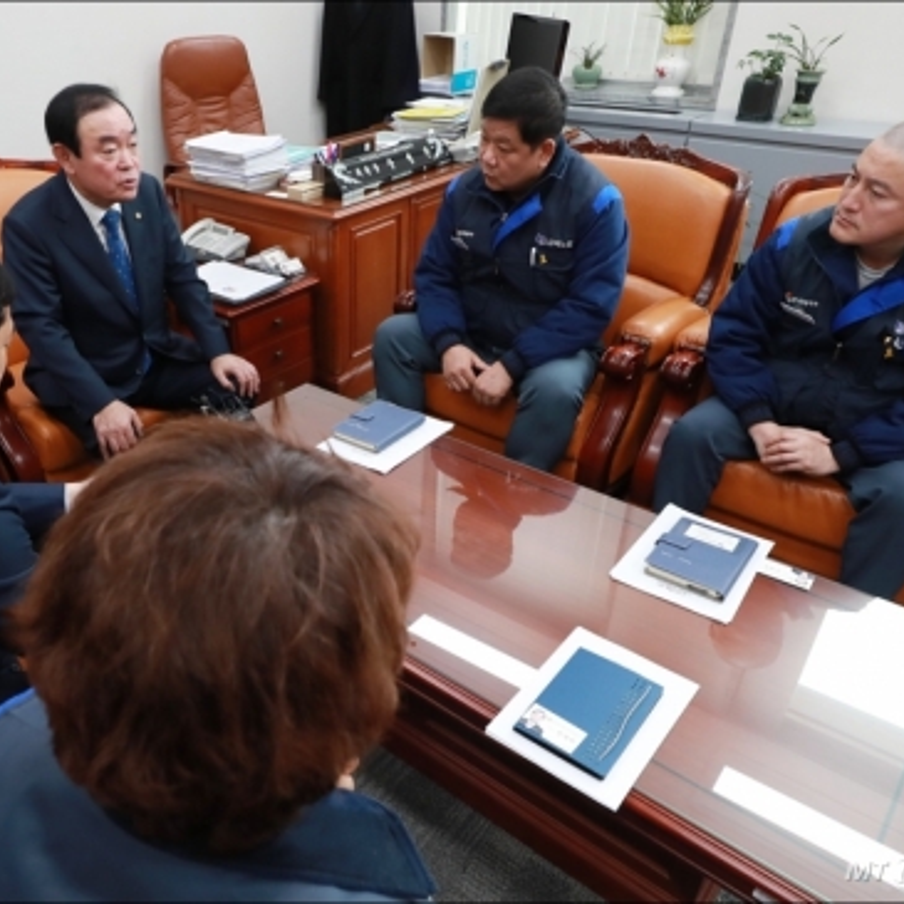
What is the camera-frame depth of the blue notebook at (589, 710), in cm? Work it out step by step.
Edges: (619, 663), (555, 754)
Actual span across the view ≈ 15.1 cm
Span in the image = √((619 − 555)² + (754 − 663)²) = 111 px
Focal length ≈ 790 px
Depth = focal length × actual span ÷ span in the image = 790 × 15.1 ÷ 111 = 107.5 cm
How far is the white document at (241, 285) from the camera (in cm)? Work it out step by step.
Edges: (197, 266), (282, 287)
Actual span across the view ≈ 26.4 cm
Span in the image = √((282 − 197)² + (287 − 266)²) = 88 px
Depth = focal length × actual span ÷ span in the image = 790 × 26.4 ÷ 88 = 237.0 cm
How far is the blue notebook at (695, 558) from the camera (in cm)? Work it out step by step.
Edges: (657, 539), (742, 572)
Actual span across the view ≈ 15.9 cm
Span in the image = √((742 − 657)² + (572 − 539)²) = 91 px
Depth = focal length × actual span ÷ span in the image = 790 × 15.9 ÷ 91 = 138.0 cm
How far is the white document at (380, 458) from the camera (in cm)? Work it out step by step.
Edges: (322, 451), (452, 424)
Actual span across the view ≈ 29.1 cm
Span in the image = √((452 − 322)² + (451 − 424)²) = 133 px
Depth = focal length × actual span ÷ span in the image = 790 × 29.1 ÷ 133 = 172.8 cm
